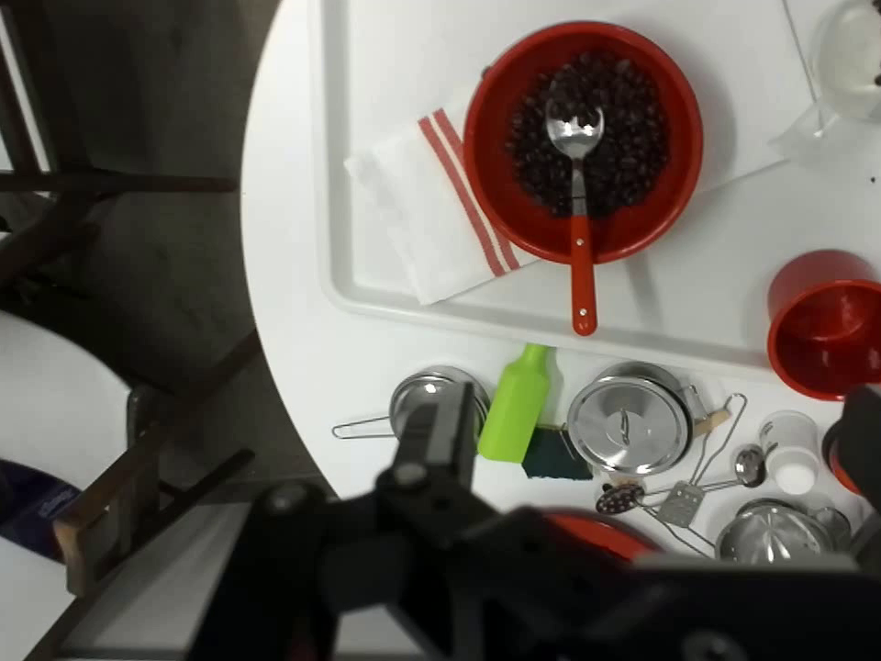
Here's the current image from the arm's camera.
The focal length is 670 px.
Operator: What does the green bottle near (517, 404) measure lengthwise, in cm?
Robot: 11.2 cm
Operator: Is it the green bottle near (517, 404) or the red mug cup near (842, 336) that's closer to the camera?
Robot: the red mug cup
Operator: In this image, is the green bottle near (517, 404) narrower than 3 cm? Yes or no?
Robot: no
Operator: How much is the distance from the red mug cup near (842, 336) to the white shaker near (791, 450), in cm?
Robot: 9.7 cm
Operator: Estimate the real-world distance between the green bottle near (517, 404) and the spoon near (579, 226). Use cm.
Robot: 18.3 cm
